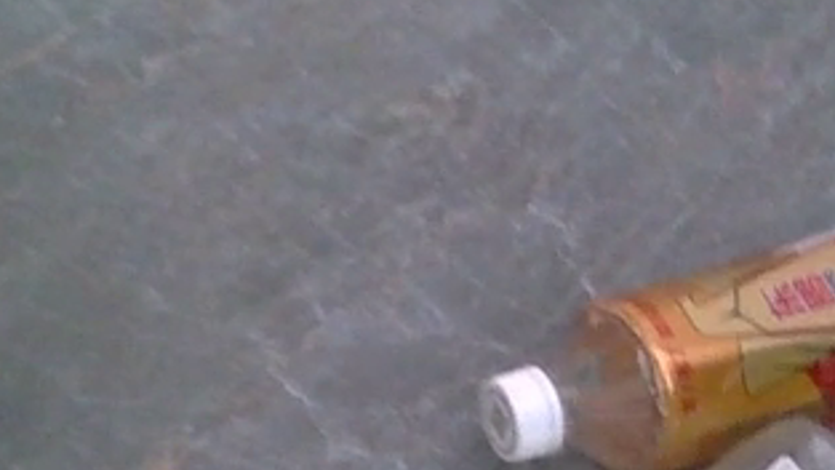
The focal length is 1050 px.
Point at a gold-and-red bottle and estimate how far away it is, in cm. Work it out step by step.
Location: (740, 348)
Opposite edges: (697, 273), (745, 437)
Size in the image = √((745 − 697)² + (437 − 273)²) = 171 px
Actual size ≈ 6.0 cm
Depth = focal length × actual size / size in the image = 1050 × 6.0 / 171 = 36.8 cm
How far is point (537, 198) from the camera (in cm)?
46.8
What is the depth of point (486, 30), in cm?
52.7
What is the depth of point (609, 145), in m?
0.497
